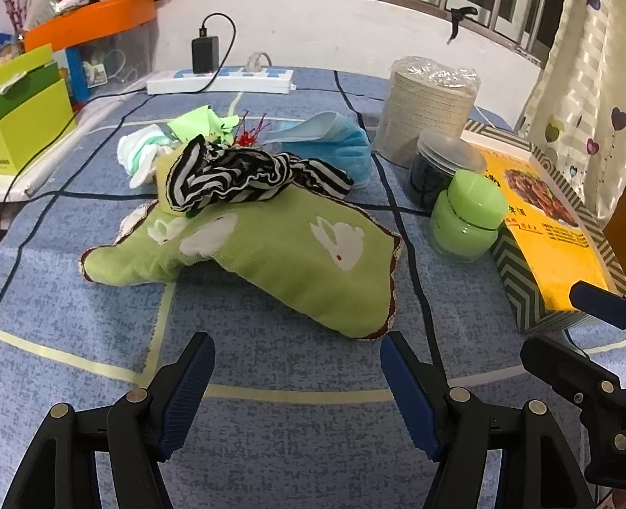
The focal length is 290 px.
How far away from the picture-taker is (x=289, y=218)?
0.16 m

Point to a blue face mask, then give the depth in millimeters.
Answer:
(334, 143), 229 millimeters

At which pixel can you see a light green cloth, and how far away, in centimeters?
(197, 124), 27.8 centimeters

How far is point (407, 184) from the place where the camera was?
0.28 metres

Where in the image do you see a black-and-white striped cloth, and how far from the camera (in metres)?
(240, 176), 0.153 metres

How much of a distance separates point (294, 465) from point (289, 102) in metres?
0.42

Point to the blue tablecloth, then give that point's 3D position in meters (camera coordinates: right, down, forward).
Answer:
(273, 435), at (-0.019, 0.090, 0.123)

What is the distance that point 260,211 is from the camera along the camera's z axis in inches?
6.03

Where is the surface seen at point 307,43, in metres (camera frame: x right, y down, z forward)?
(-0.005, -0.480, 0.534)

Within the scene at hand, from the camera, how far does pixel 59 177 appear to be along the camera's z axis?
0.23 m

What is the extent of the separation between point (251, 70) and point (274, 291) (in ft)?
1.44

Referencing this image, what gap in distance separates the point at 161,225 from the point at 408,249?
18.9cm

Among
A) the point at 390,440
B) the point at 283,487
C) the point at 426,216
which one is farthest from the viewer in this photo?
the point at 426,216

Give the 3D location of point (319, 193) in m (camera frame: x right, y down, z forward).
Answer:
(0.005, -0.045, 0.212)

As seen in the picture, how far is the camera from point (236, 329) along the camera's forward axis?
0.16 m

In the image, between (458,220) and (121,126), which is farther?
(121,126)

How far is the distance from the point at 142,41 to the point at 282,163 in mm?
642

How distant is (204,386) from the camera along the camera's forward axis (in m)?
0.10

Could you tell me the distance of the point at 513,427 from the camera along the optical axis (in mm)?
57

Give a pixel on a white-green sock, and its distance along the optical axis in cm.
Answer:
[141, 152], 22.6 cm

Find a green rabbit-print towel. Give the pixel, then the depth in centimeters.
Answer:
(296, 251), 14.5 centimeters

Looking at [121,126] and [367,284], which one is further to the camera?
[121,126]

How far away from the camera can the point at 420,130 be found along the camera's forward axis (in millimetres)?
259
